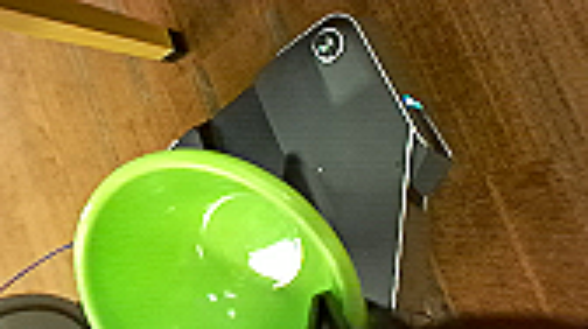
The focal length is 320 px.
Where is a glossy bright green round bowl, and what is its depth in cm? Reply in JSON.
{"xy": [208, 250], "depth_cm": 17.0}
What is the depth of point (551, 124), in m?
0.630
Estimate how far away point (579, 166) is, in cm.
61.9
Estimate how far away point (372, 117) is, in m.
0.506
